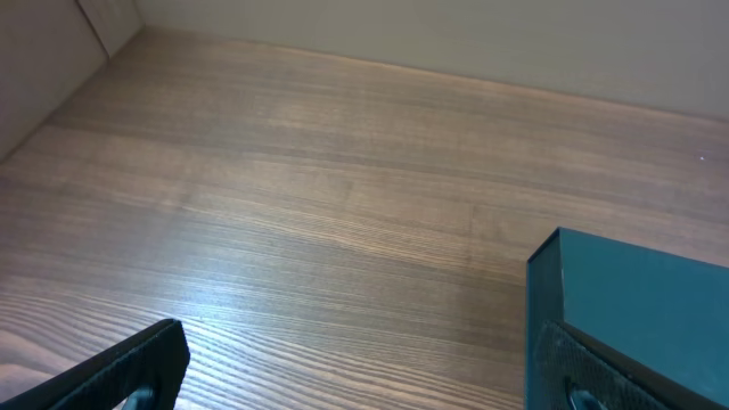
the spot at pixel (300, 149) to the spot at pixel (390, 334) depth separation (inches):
6
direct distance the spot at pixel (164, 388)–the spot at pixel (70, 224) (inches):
18
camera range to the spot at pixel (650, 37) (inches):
22
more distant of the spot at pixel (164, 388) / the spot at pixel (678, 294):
spot at pixel (678, 294)
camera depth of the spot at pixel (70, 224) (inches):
17
